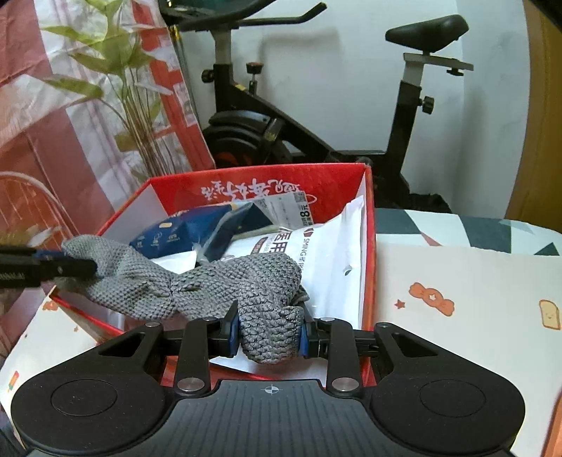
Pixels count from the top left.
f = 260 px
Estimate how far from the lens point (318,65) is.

Maybe 82.3 centimeters.

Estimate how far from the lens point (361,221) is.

Maybe 20.2 centimeters.

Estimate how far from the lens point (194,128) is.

Maybe 75.8 centimeters.

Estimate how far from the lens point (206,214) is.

Maybe 25.6 centimeters.

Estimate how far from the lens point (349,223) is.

Maybe 20.7 centimeters.

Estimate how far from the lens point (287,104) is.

Maybe 98.6 centimeters.

